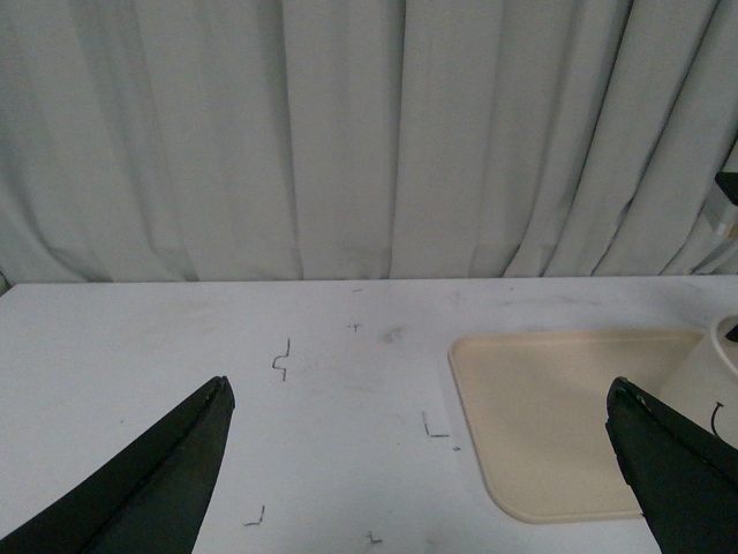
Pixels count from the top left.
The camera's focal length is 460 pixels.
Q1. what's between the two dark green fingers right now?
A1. nothing, they look open and empty

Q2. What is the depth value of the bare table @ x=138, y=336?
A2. About 530 millimetres.

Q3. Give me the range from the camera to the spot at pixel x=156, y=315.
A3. Its depth is about 564 millimetres.

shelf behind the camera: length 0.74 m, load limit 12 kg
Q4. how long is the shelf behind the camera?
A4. 0.74 m

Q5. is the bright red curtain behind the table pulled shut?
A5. the curtain is shut, but it's grey, not red

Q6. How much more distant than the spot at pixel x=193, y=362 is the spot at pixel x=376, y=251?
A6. Depth difference is 104 millimetres.

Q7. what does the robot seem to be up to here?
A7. probably handling a white cup-like thing by a tray

